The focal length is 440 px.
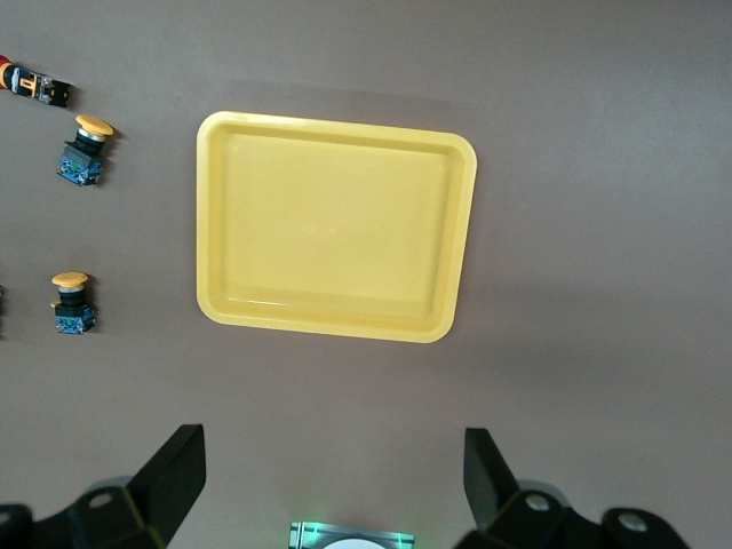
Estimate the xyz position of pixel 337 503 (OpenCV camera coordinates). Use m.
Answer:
(-0.048, 0.350, 0.678)

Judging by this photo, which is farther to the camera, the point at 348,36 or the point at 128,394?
the point at 128,394

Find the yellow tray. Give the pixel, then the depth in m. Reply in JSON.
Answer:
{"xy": [334, 225], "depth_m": 0.572}

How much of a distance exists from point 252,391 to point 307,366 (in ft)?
0.296

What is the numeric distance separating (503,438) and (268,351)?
36.2 cm

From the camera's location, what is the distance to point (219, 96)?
21.08 inches

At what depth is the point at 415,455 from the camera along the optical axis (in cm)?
65.2

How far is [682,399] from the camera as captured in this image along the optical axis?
62.1 cm

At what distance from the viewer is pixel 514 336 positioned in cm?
60.3

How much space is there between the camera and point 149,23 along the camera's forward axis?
51.6 cm

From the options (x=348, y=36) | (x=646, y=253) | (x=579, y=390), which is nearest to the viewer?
(x=348, y=36)

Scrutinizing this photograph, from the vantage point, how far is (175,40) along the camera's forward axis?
0.521m

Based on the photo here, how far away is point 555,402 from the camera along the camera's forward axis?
62.6cm

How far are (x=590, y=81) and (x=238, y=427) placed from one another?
655 millimetres

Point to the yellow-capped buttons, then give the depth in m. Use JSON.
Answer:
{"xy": [71, 301], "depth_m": 0.575}

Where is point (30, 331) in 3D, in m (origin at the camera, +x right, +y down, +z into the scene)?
(-0.477, 0.077, 0.617)

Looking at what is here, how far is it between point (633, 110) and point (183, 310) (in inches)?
24.75

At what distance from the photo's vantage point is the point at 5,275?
59.7 centimetres

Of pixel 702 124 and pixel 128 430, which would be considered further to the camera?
pixel 128 430
